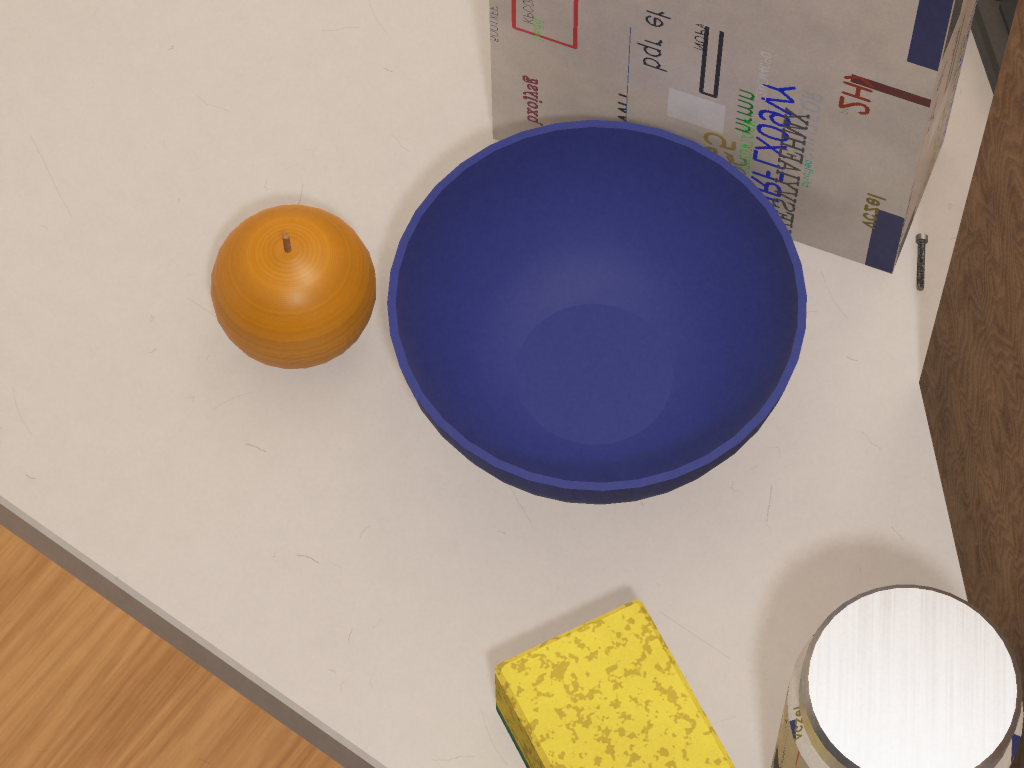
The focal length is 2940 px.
> Based on this photo, what's the distance between the spot at pixel <653, 240> and the bolt at <921, 260>, in mm? Number only.
101
> Please report the distance between the lens and the bowl at <596, 310>. Measure in mm. Number only.
1085
> Find the distance between the spot at pixel <74, 453> and the camera. Measure in mm. Number only.
1066
> Determine the distance from the bowl at <596, 310> to the spot at pixel <753, 141>. Measure in mm. Number only.
88
> Next: depth of the spot at pixel <605, 466> minus depth of the spot at pixel <929, 699>. Measure in mm. Number only.
157
> 3000 millimeters: is the bolt at <921, 260> farther than that from the camera? True or false?
false
> Give an estimate of the distance between the spot at pixel <929, 699> and the spot at pixel <486, 438>. Measure in mm. Number only.
218
